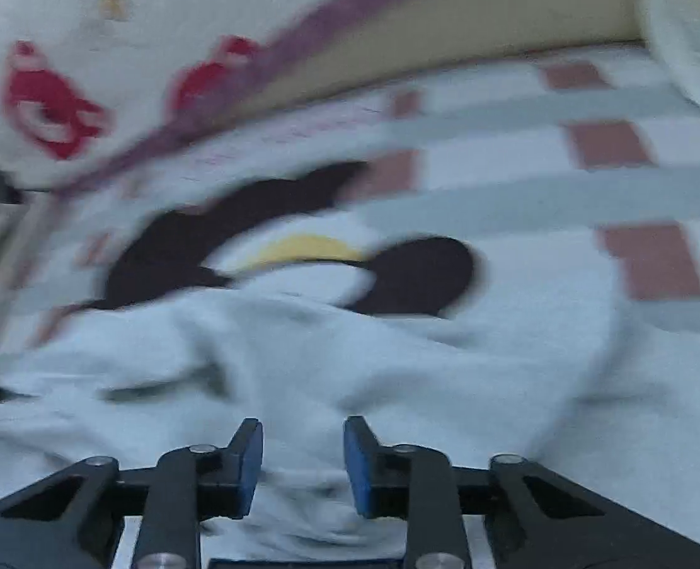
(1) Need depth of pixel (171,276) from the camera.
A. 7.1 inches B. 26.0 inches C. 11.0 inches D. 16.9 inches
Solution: D
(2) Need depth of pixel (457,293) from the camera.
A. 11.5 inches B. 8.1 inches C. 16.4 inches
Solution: A
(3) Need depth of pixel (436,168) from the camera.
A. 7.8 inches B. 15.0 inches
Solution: B
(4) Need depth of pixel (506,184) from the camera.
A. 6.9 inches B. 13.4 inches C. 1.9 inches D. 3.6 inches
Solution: B
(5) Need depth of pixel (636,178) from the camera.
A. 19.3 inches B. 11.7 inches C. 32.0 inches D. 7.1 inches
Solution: B
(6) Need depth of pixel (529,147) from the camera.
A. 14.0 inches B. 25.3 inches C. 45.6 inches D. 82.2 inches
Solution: A
